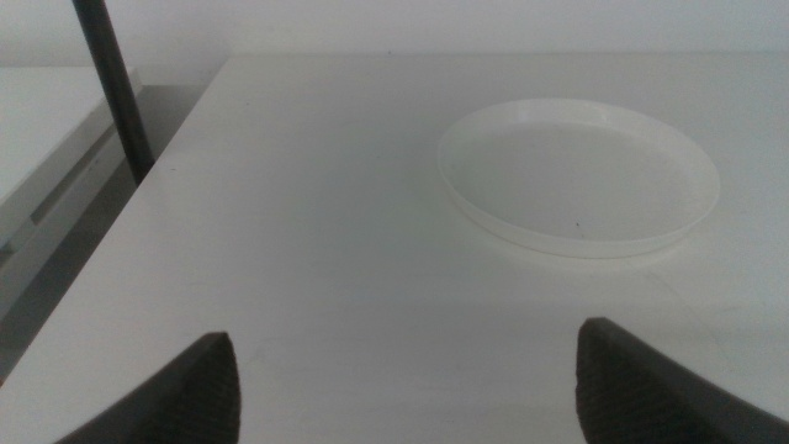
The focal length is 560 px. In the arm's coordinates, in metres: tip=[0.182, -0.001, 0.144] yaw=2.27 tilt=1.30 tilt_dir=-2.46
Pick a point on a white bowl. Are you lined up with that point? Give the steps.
White bowl: at (577, 175)
Spot straight below the gripper: below the picture
Error right in the picture ≈ 0.132 m
Error up in the picture ≈ 0.261 m
Picture right, in the arm's axes = (cos(yaw), sin(yaw)) = (cos(2.27), sin(2.27)) = (-0.644, 0.765)
Picture up, in the arm's axes = (-sin(yaw), cos(yaw)) = (-0.765, -0.644)
Move = error right * picture right + error up * picture up = 0.132 * (-0.644, 0.765) + 0.261 * (-0.765, -0.644) = (-0.285, -0.067) m
Target = tip + move = (0.182, -0.001) + (-0.285, -0.067) = (-0.103, -0.068) m
Distance to move = sqrt((-0.285)^2 + (-0.067)^2) = 0.293 m
Lined up (within 0.02 m)? 0.293 >= 0.02, so no
